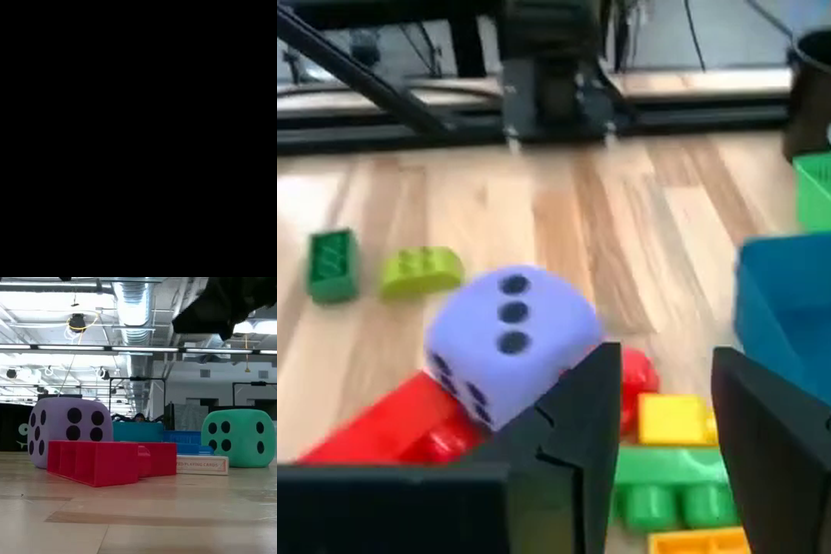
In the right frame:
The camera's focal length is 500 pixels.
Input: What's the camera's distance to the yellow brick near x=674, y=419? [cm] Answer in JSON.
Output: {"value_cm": 28.1}
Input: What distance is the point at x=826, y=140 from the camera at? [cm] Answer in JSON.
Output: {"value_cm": 46.7}
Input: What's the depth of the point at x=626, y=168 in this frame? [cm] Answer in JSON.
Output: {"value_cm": 52.9}
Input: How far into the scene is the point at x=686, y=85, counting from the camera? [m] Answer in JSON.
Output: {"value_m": 0.656}
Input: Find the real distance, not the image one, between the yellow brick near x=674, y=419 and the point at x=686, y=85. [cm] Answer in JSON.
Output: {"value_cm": 51.7}
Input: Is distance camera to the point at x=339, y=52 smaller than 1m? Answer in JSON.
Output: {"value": true}
